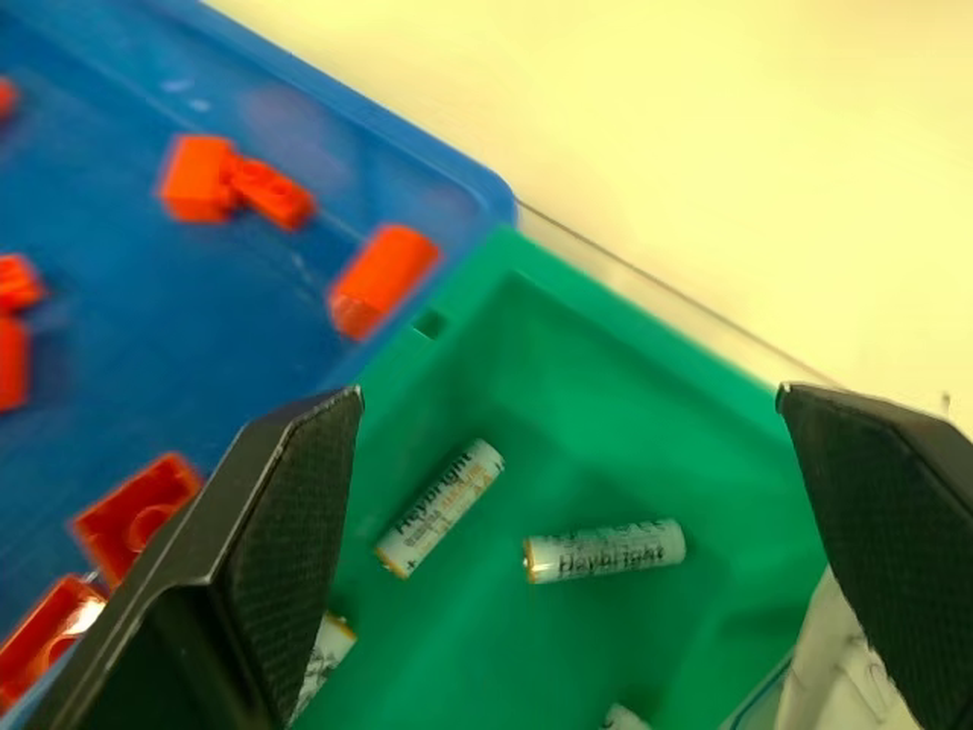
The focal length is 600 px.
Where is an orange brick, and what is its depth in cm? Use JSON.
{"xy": [198, 193], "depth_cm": 23.4}
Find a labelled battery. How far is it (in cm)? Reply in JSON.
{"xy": [336, 639], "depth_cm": 17.5}
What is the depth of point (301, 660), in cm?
7.4
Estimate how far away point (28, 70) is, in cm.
27.3
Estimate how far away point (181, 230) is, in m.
0.24
